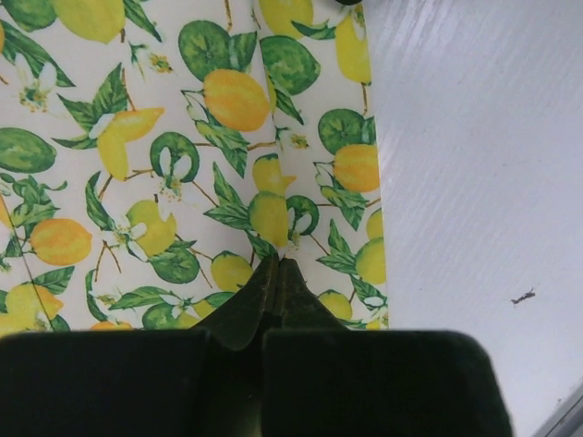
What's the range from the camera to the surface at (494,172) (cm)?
15.3 centimetres
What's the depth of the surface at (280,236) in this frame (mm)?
152 millimetres
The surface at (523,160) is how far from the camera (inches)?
6.0 inches
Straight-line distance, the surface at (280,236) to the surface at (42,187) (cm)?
9.4 centimetres
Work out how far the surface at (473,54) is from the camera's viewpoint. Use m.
0.133 metres
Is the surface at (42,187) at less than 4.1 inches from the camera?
nope
